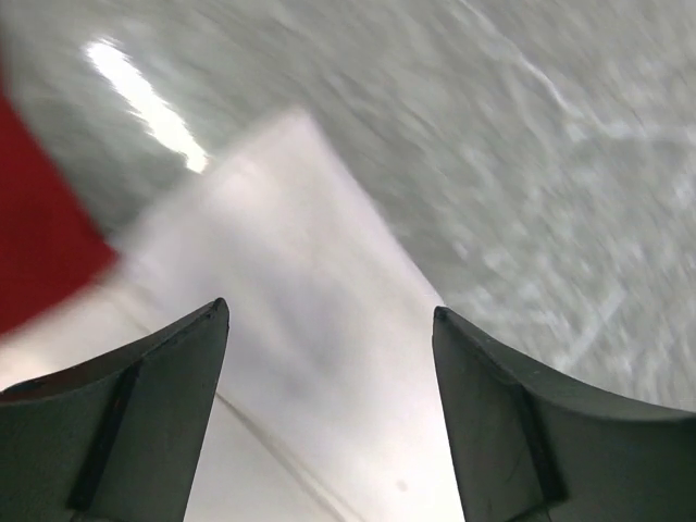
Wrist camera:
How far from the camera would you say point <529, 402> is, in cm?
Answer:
Point <529, 402> sits about 7.2 centimeters away.
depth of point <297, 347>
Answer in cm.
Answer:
It's about 23.4 centimeters away.
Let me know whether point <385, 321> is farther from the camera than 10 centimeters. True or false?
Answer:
True.
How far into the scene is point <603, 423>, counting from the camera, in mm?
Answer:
51 millimeters, roughly.
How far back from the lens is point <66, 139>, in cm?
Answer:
I'd say 17.4 centimeters.
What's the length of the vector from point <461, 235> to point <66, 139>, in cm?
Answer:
Around 21.1 centimeters, point to point.
